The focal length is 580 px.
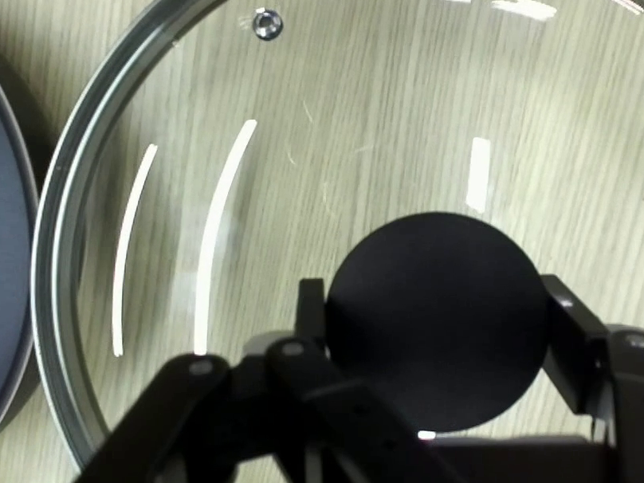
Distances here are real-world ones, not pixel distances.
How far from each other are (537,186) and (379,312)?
0.158 metres

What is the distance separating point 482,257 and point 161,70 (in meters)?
0.206

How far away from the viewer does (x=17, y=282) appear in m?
0.303

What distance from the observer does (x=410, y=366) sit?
0.479ft

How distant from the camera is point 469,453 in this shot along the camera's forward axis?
0.091m

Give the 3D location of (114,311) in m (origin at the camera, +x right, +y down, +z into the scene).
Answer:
(-0.108, 0.036, 0.302)

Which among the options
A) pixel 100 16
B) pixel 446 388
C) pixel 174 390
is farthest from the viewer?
pixel 100 16

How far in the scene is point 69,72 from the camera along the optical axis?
29.6cm

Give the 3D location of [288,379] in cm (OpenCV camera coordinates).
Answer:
(-0.6, 2.6, 10.7)

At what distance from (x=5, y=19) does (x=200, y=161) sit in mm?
125

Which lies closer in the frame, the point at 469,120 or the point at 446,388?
the point at 446,388

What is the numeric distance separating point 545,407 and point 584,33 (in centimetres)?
17.6

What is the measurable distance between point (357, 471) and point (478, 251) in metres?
0.082

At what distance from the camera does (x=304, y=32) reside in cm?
28.1

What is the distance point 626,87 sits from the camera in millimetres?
265

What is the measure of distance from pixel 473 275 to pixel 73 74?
0.787 feet

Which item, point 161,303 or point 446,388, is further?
point 161,303

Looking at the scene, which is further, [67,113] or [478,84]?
[67,113]

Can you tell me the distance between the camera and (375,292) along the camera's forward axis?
14.9 cm

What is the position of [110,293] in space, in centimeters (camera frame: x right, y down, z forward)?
(-11.0, 2.7, 30.1)

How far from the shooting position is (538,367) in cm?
14.6

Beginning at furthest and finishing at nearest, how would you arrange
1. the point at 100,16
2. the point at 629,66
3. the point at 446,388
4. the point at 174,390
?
the point at 100,16
the point at 629,66
the point at 446,388
the point at 174,390

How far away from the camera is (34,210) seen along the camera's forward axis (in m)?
0.237
